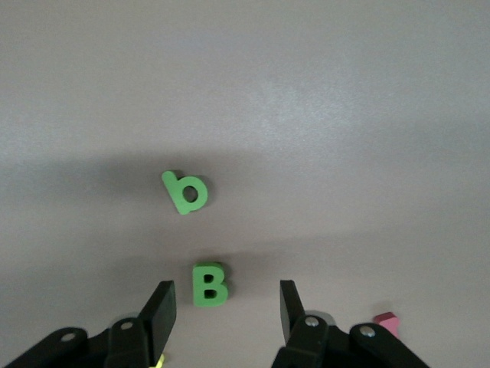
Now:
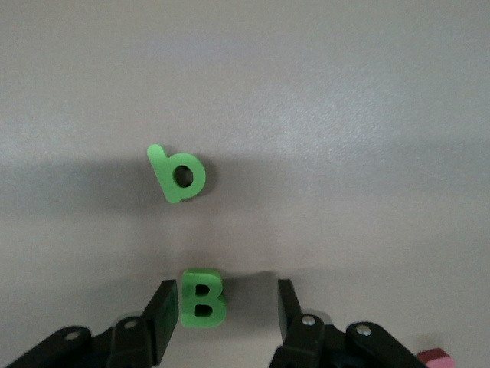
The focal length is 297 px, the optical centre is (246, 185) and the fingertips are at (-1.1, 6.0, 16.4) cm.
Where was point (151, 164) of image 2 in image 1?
[165, 184]
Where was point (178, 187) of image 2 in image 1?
[186, 202]
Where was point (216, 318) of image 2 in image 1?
[220, 299]
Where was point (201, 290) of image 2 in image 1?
[207, 278]
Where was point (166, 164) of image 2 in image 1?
[176, 185]
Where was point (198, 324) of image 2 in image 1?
[206, 304]
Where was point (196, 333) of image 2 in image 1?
[205, 311]
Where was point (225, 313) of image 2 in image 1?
[227, 295]
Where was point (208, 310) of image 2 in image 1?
[214, 293]
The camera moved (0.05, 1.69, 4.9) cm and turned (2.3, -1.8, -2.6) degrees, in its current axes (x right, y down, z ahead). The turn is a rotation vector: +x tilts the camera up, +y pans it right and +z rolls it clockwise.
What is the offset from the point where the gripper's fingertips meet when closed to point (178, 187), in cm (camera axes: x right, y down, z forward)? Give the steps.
Same point in image 1: (186, 202)
Lens distortion: small
Without the rotation = (186, 202) rotated by (-2.3, 1.8, 2.6) degrees = (195, 211)
Parallax in y = 211 - 187 = 24 px
Pixels from centre = 211 - 185 = 26 px
Depth = (focal length * move down - pixels from centre * move ahead) / parallax = (297 * 1.69 - 26 * 4.9) / 24 = (501.93 - 127.4) / 24 = 374.53 / 24 = 15.6 cm
Right of the camera = (x - centre x) * depth / focal length = (178 - 246) * 15.6 / 297 = -3.6 cm
Down from the camera = (y - centre y) * depth / focal length = (187 - 185) * 15.6 / 297 = 0.1 cm
From the fingertips = (right, down, depth) - fingertips = (-3.6, 0.1, 15.6) - (-1.1, 6.0, 16.4) = (-2.5, -5.9, -0.8) cm
Between the fingers? no
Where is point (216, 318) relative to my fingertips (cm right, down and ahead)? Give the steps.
Same point in image 1: (220, 299)
Lens distortion: small
Without the rotation = (220, 299) rotated by (-2.3, 1.8, 2.6) degrees = (224, 311)
Parallax in x = 224 - 216 = 8 px, too small to triangulate
Depth ≈ 16.2 cm
Right of the camera = (x - centre x) * depth / focal length = (216 - 246) * 16.2 / 297 = -1.6 cm
Down from the camera = (y - centre y) * depth / focal length = (318 - 185) * 16.2 / 297 = 7.3 cm
From the fingertips = (right, down, depth) - fingertips = (-1.6, 7.3, 16.2) - (-1.1, 6.0, 16.4) = (-0.5, 1.3, -0.2) cm
Between the fingers? maybe
